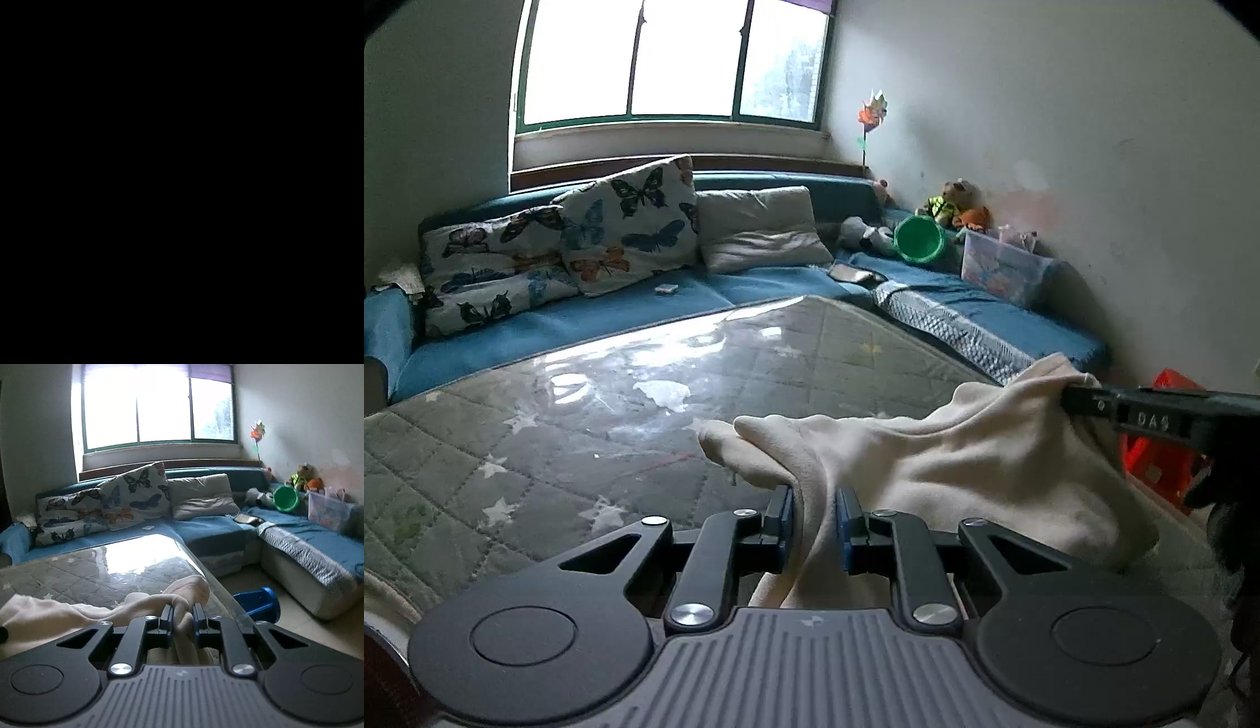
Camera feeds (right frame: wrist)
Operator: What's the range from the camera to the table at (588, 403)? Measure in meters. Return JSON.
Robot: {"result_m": 0.28}
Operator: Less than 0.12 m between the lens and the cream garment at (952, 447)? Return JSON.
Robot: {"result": false}
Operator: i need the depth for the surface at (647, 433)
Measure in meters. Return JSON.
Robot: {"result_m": 0.27}
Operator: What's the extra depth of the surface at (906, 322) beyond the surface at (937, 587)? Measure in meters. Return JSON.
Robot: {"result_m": 1.31}
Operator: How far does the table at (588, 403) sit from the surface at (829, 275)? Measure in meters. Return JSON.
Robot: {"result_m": 1.33}
